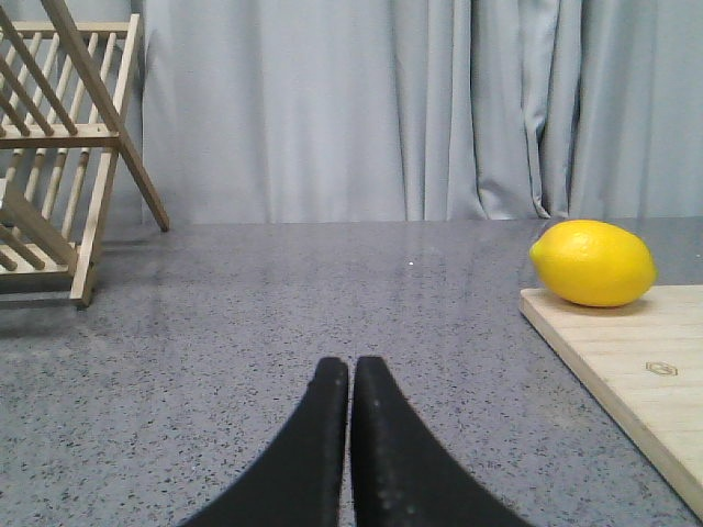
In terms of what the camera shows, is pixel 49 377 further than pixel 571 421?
Yes

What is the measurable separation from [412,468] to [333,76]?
0.698 metres

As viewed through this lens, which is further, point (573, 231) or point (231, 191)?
point (231, 191)

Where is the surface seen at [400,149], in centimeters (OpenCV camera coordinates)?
(6.8, -12.9, 76.1)

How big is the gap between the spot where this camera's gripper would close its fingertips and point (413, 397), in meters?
0.225

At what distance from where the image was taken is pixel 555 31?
70.2 cm

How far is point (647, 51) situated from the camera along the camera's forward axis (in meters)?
0.764

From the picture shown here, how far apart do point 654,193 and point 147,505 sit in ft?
2.624

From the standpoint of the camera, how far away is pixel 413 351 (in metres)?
0.388

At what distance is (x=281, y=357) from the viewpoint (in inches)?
15.08

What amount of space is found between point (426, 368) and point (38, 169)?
0.465m

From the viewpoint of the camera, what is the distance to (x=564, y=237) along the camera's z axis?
0.400 metres

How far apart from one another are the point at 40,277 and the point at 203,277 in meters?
0.144

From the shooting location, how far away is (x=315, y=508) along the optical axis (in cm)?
6.5

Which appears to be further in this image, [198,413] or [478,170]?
[478,170]

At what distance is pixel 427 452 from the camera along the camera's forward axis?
79 millimetres

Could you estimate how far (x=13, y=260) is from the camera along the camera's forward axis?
45.8 cm

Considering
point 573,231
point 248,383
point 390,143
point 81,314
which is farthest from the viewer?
point 390,143

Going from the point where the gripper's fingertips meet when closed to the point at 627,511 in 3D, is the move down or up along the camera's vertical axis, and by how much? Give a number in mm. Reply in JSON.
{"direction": "down", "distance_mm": 86}

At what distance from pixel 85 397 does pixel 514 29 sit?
24.78 inches

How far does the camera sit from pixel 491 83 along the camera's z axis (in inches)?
28.50

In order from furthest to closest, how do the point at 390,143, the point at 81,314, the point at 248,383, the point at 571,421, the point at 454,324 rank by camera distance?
the point at 390,143 > the point at 81,314 > the point at 454,324 > the point at 248,383 > the point at 571,421

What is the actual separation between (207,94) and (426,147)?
0.304 metres

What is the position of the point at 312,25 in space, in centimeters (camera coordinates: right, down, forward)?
(-5.2, -28.6, 72.2)

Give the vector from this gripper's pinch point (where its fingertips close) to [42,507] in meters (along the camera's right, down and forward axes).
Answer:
(-0.139, 0.087, 0.130)

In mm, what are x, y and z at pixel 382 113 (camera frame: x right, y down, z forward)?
(42, -174, 736)

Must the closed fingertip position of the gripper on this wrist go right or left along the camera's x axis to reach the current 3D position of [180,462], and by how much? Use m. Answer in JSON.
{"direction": "left", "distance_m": 0.086}
